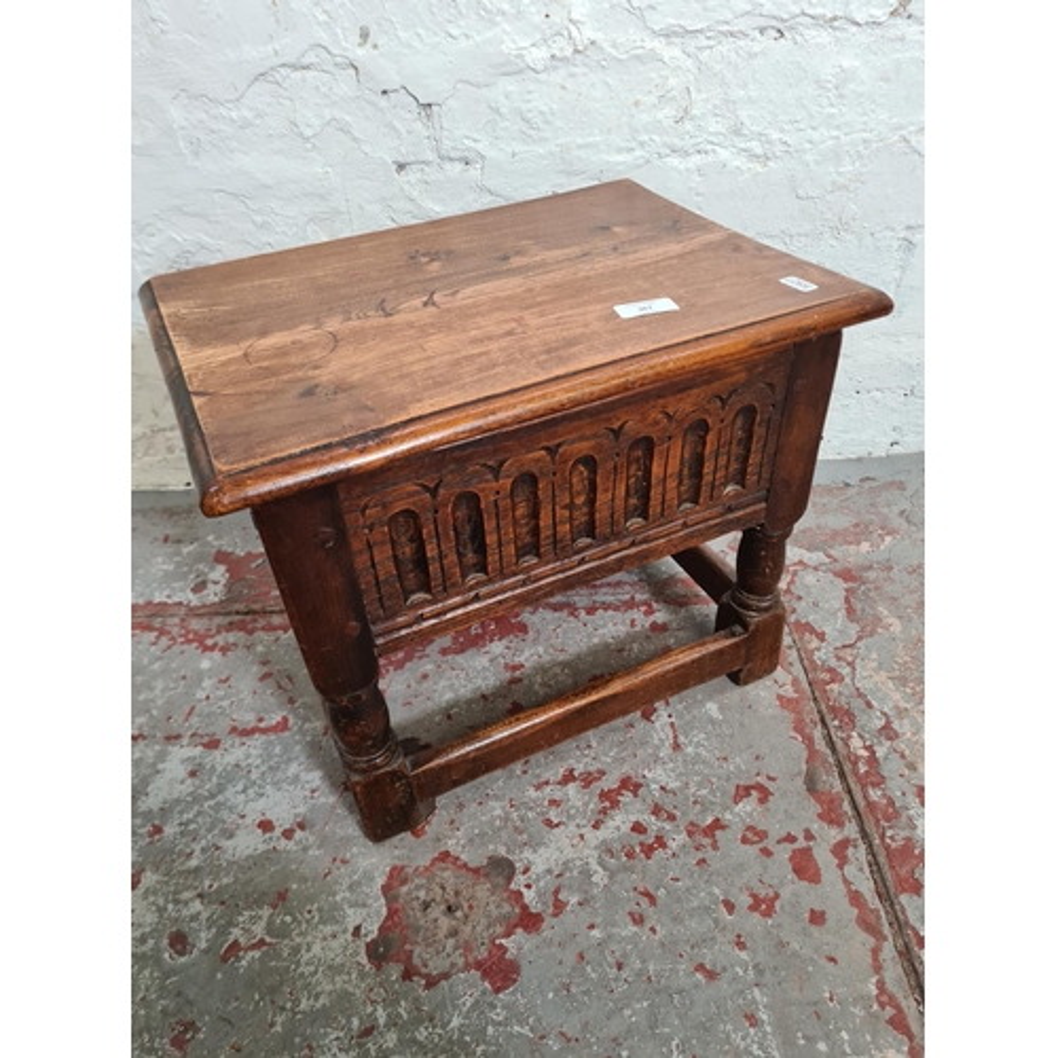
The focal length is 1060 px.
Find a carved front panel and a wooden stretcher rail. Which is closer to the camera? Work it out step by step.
Carved front panel: at (561, 496), depth ≈ 72.7 cm
Wooden stretcher rail: at (574, 712), depth ≈ 86.5 cm
Depths: 72.7 < 86.5
Closer: carved front panel
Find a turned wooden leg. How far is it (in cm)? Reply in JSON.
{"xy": [339, 652], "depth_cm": 70.5}
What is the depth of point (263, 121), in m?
0.965
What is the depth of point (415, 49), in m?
0.933
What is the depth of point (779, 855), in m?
0.837
